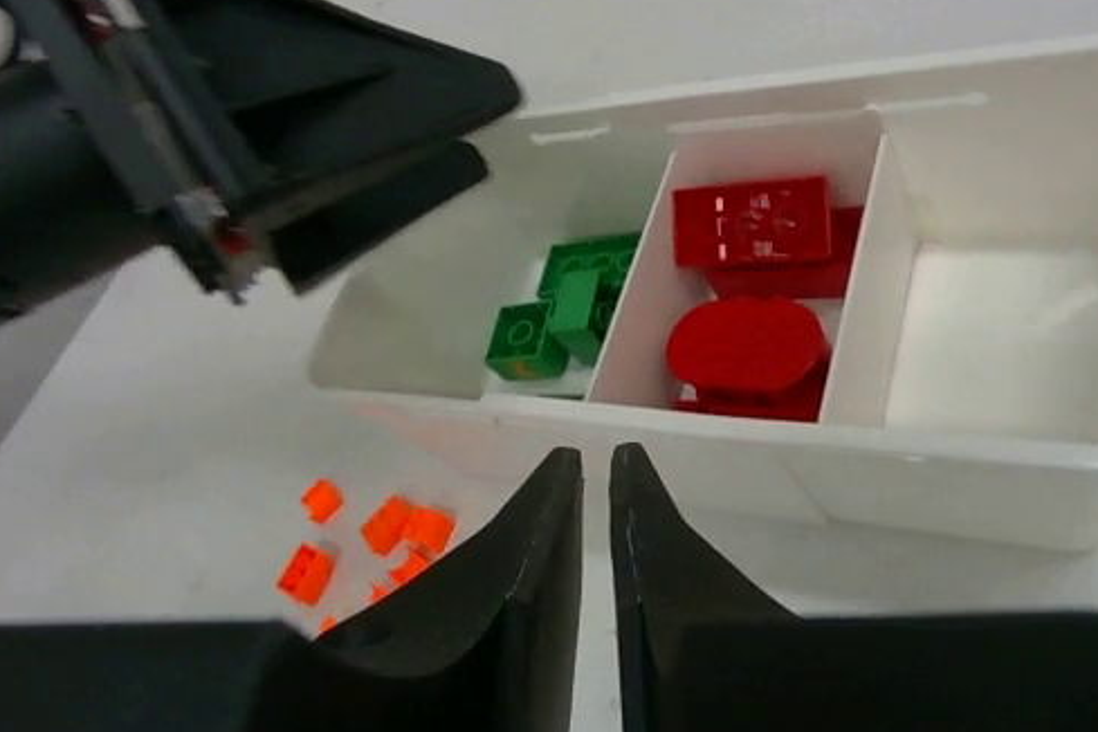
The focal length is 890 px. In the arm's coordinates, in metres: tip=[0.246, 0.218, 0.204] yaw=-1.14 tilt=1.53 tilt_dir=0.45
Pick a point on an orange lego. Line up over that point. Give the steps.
Orange lego: pixel (306, 573)
Going straight down, the gripper lands at: (870, 726)
Error right in the picture ≈ -0.242 m
Error up in the picture ≈ 0.091 m
Picture right, in the arm's axes = (cos(yaw), sin(yaw)) = (cos(-1.14), sin(-1.14)) = (0.418, -0.909)
Picture up, in the arm's axes = (-sin(yaw), cos(yaw)) = (0.909, 0.418)
Move = error right × picture right + error up × picture up = -0.242 × (0.418, -0.909) + 0.091 × (0.909, 0.418) = (-0.018, 0.258) m
Goal = tip + move = (0.246, 0.218) + (-0.018, 0.258) = (0.228, 0.476) m
Distance to move = √((-0.018)² + 0.258²) = 0.259 m
Lined up before moving (within 0.02 m)? 0.259 ≥ 0.02, so no
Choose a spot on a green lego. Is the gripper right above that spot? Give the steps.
Green lego: pixel (522, 353)
Going straight down, the gripper lands at: (870, 726)
Error right in the picture ≈ -0.126 m
Error up in the picture ≈ 0.173 m
Picture right, in the arm's axes = (cos(yaw), sin(yaw)) = (cos(-1.14), sin(-1.14)) = (0.418, -0.909)
Picture up, in the arm's axes = (-sin(yaw), cos(yaw)) = (0.909, 0.418)
Move = error right × picture right + error up × picture up = -0.126 × (0.418, -0.909) + 0.173 × (0.909, 0.418) = (0.105, 0.187) m
Goal = tip + move = (0.246, 0.218) + (0.105, 0.187) = (0.351, 0.405) m
Distance to move = √(0.105² + 0.187²) = 0.214 m
Lined up (within 0.02 m)? 0.214 ≥ 0.02, so no
